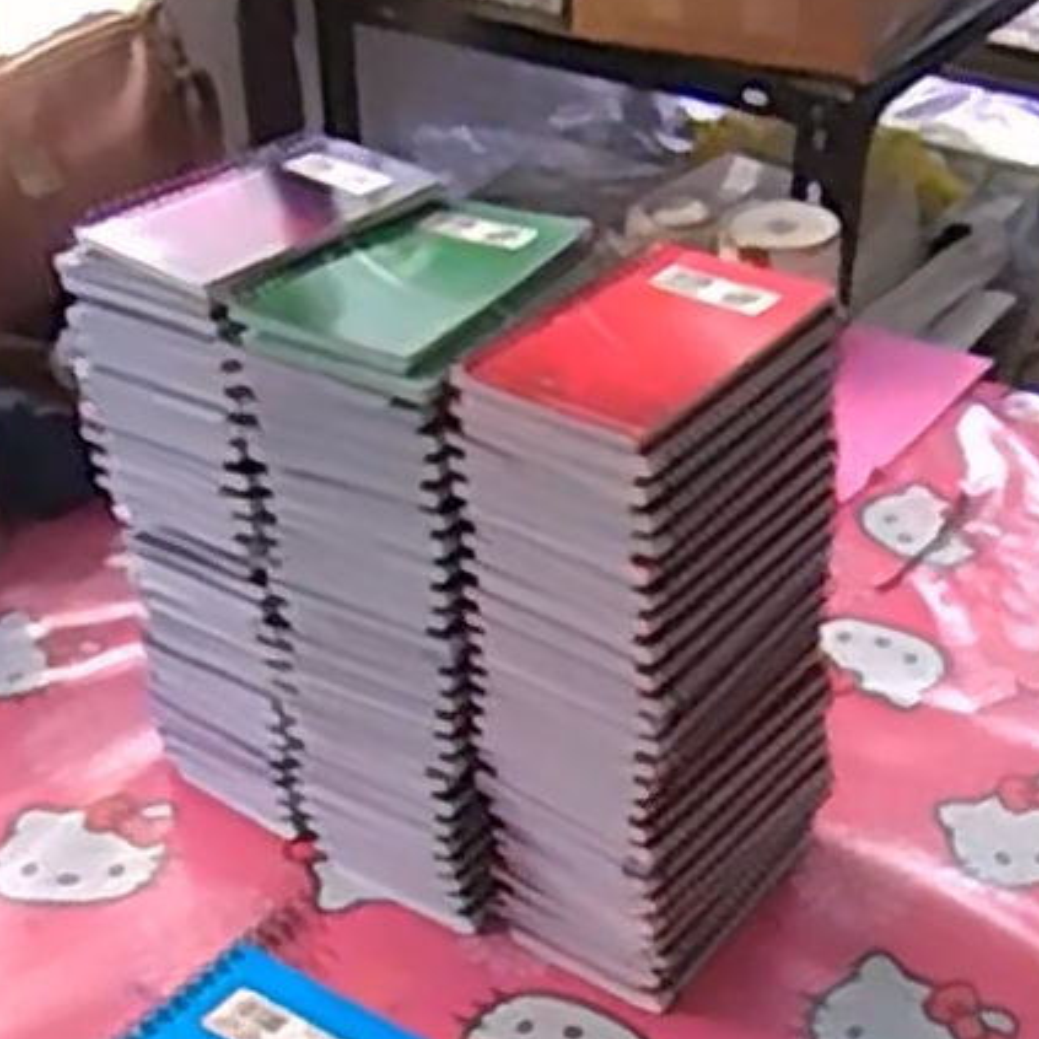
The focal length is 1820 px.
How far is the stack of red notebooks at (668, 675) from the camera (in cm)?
74.0
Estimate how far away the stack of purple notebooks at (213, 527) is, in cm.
83.4
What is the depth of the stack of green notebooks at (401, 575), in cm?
78.9
